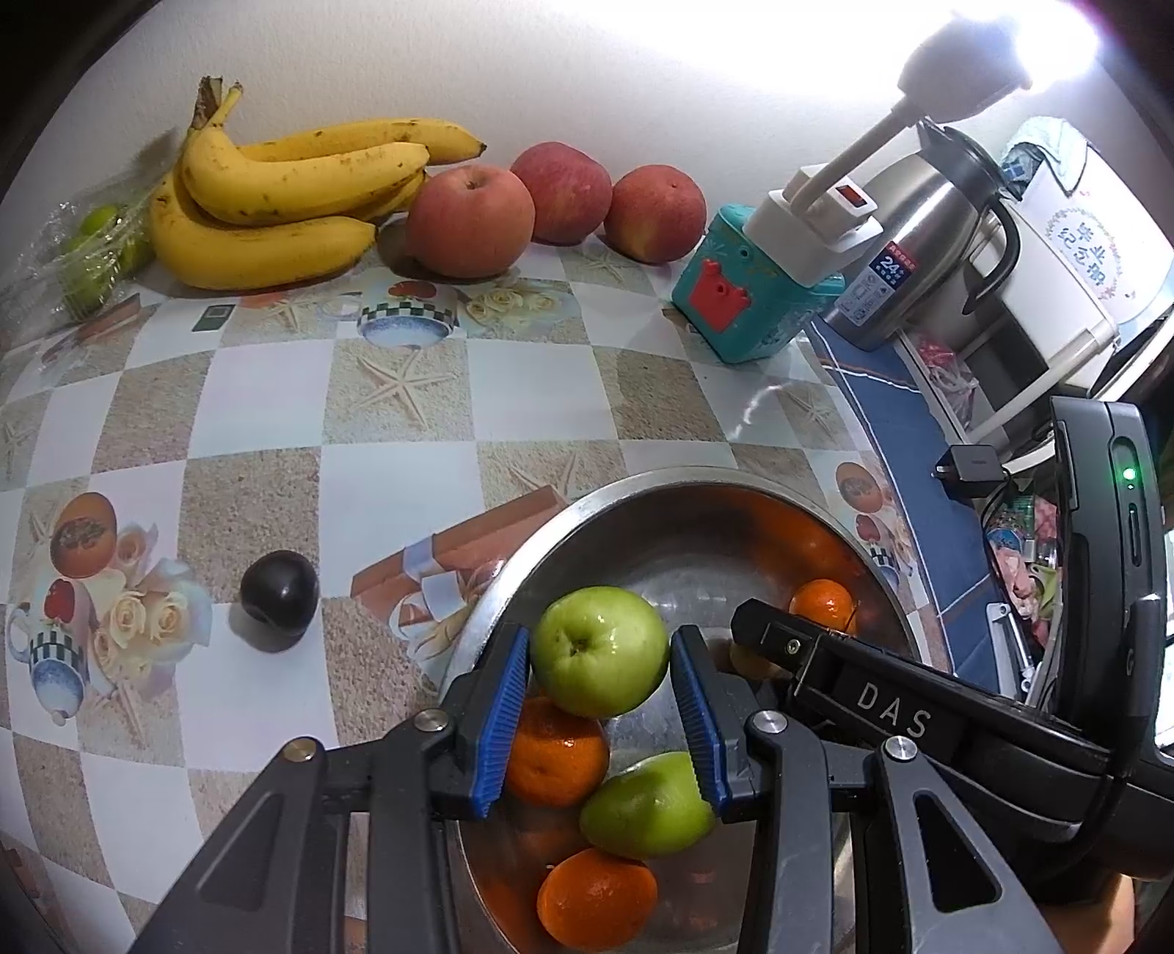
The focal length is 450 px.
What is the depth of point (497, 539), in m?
0.173
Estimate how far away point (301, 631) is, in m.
0.124
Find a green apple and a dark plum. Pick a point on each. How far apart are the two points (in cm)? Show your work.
Green apple: pixel (599, 650), depth ≈ 10.9 cm
Dark plum: pixel (279, 591), depth ≈ 11.6 cm
Gap in the image plane ≈ 10.1 cm
Depth gap = 11.6 - 10.9 = 0.7 cm
Distance = √(gap in the image plane² + depth gap²) = √(10.1² + 0.7²) = 10.1 cm
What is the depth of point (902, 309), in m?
0.346
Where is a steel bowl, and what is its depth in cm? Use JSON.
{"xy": [544, 544], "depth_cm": 14.3}
